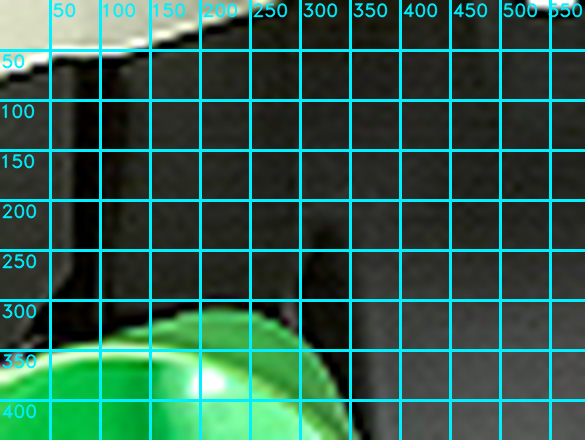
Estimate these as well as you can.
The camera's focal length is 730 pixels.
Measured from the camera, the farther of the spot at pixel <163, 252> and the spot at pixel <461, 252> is the spot at pixel <163, 252>.
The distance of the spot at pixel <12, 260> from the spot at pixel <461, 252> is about 356 mm.
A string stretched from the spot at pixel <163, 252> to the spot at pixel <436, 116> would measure 230 mm.
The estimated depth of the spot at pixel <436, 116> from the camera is 442 mm.
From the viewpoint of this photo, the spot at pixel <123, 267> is 562 mm away.
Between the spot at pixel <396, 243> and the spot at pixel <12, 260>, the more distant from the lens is the spot at pixel <12, 260>.
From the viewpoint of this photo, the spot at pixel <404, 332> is 419 mm away.
